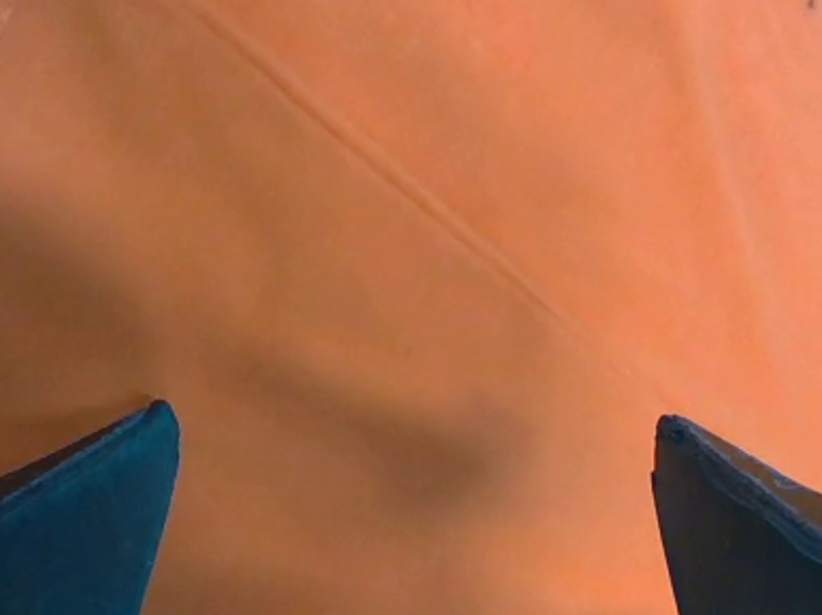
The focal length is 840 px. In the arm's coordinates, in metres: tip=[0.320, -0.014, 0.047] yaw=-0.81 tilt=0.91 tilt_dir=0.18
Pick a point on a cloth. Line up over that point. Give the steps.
Cloth: at (431, 150)
Where the gripper would land: (318, 390)
Error right in the image: about 0.027 m
Error up in the image: about 0.052 m
Image right, in the arm's axes = (cos(yaw), sin(yaw)) = (cos(-0.81), sin(-0.81)) = (0.689, -0.724)
Image up, in the arm's axes = (-sin(yaw), cos(yaw)) = (0.724, 0.689)
Move = error right * image right + error up * image up = 0.027 * (0.689, -0.724) + 0.052 * (0.724, 0.689) = (0.056, 0.016) m
New position = tip + move = (0.320, -0.014) + (0.056, 0.016) = (0.376, 0.002) m
Distance to move = sqrt(0.056^2 + 0.016^2) = 0.058 m
Lined up to begin with (within 0.02 m)? 0.058 >= 0.02, so no
